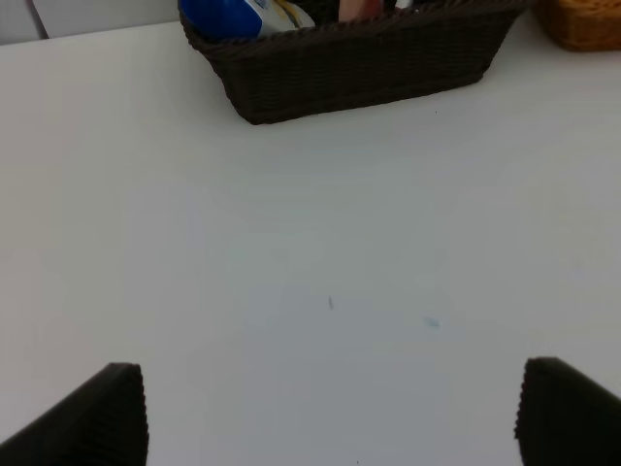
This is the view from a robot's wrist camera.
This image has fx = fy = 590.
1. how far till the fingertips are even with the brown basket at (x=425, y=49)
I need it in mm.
415 mm.
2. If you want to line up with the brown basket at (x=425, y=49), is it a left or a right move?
Right.
